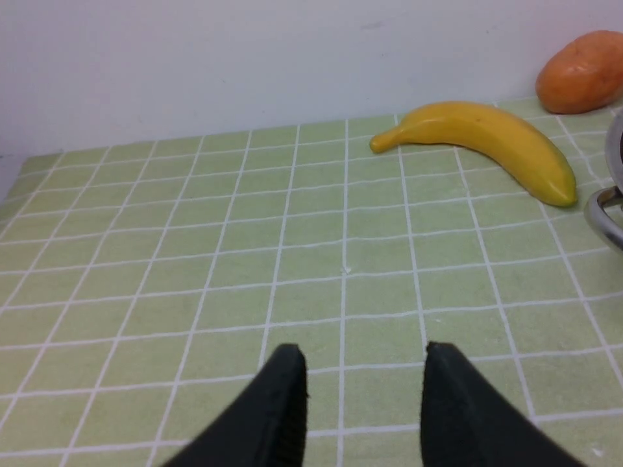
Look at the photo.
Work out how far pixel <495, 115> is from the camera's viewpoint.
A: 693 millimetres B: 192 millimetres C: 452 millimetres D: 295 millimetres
C

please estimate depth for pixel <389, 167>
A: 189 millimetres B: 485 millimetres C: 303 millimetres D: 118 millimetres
B

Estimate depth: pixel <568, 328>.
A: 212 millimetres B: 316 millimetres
B

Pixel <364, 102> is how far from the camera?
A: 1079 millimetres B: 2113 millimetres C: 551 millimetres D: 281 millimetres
C

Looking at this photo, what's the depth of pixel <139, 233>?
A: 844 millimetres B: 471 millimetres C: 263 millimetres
B

